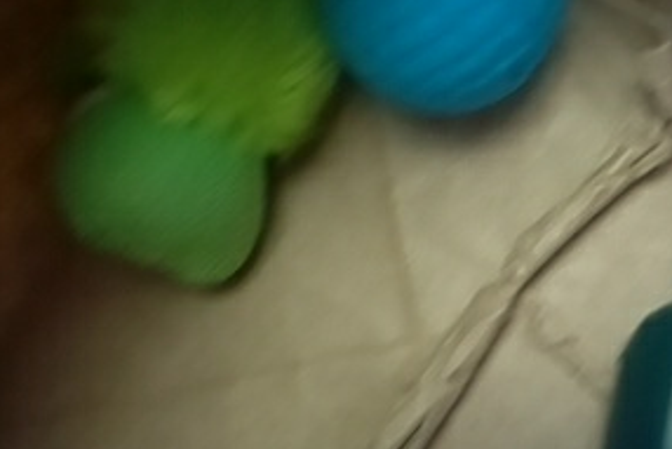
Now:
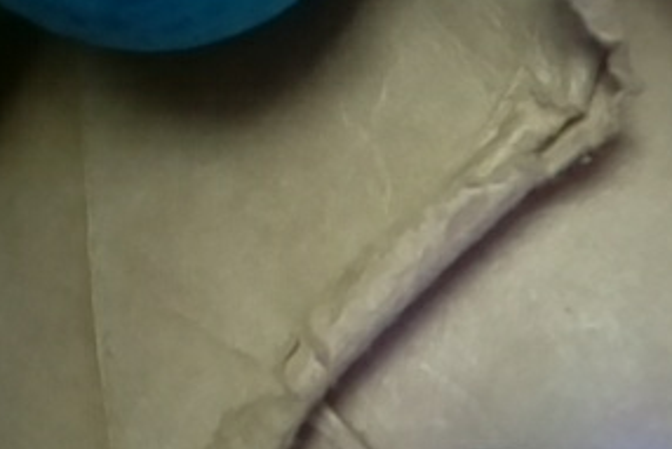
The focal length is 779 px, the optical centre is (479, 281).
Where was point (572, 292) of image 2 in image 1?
[648, 233]
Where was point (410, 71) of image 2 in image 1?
[565, 116]
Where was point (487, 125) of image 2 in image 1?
[608, 149]
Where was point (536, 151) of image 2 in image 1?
[635, 163]
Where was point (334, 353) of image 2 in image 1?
[531, 262]
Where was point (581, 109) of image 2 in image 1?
[657, 141]
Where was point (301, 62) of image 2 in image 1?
[506, 109]
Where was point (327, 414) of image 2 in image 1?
[526, 293]
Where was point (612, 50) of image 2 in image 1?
out of view
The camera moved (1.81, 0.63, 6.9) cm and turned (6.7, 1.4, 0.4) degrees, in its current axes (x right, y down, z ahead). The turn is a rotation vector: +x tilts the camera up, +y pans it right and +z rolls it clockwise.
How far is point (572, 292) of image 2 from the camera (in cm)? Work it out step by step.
Match in image 1: (648, 233)
Lens distortion: small
Without the rotation = (648, 233) rotated by (-6.7, -1.4, -0.4) degrees = (628, 323)
Shift in x = 628 - 572 = 56 px
Pixels from centre = 628 - 479 = 149 px
Depth = (focal length * move right - pixels from centre * move ahead) / shift = (779 * 1.81 - 149 * 6.9) / 56 = (1409.99 - 1028.1) / 56 = 381.89 / 56 = 6.8 cm
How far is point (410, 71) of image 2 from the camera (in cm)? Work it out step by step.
Match in image 1: (565, 116)
Lens distortion: small
Without the rotation = (565, 116) rotated by (-6.7, -1.4, -0.4) degrees = (544, 209)
Shift in y = 209 - 71 = 138 px
Pixels from centre = 209 - 281 = -72 px
Depth = (focal length * move down - pixels from centre * move ahead) / shift = (779 * 0.63 - (-72) * 6.9) / 138 = (490.77 - (-496.8)) / 138 = 987.57 / 138 = 7.2 cm
